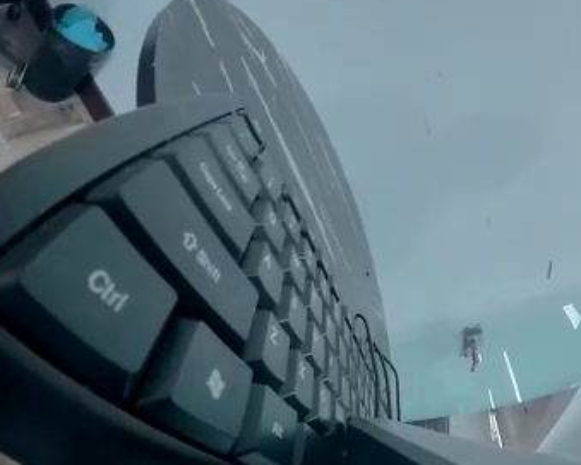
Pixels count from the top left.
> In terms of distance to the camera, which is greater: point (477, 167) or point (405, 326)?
Point (405, 326), I'd say.
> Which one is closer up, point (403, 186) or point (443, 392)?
point (403, 186)
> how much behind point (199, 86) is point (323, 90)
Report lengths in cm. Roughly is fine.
Around 57 cm deeper.
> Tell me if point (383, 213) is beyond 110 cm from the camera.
no
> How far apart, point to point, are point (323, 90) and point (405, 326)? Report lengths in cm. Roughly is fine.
Approximately 95 cm.
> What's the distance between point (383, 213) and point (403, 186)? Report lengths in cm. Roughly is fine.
Somewhere around 11 cm.
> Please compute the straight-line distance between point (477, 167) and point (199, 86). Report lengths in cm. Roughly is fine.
About 86 cm, straight-line.
